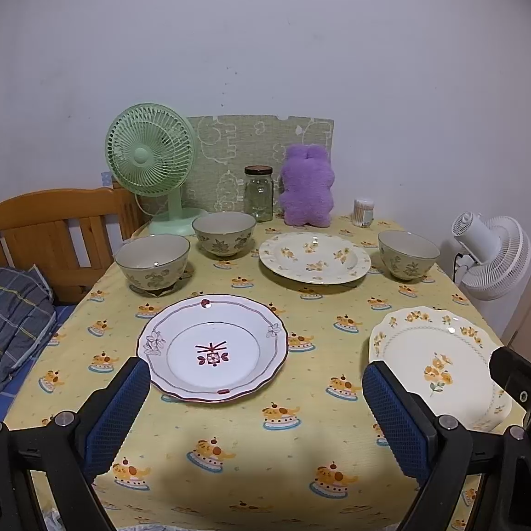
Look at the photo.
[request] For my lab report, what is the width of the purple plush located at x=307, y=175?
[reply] 4.7in
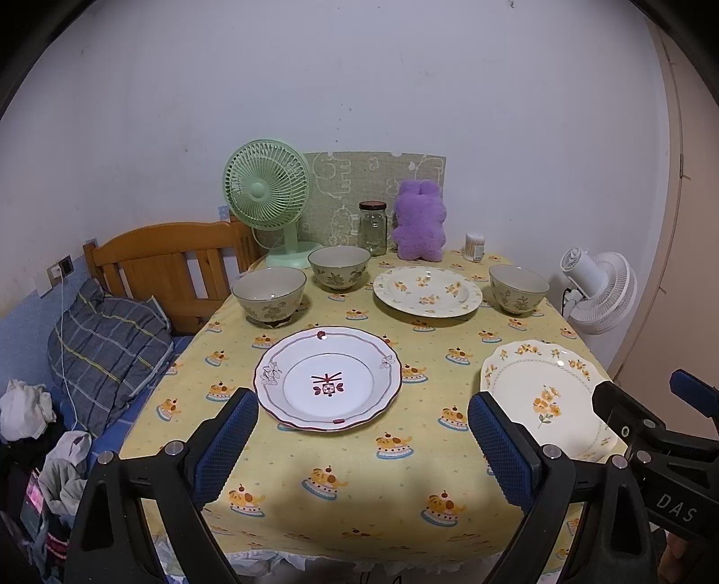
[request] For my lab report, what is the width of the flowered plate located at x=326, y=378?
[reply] 6.9in
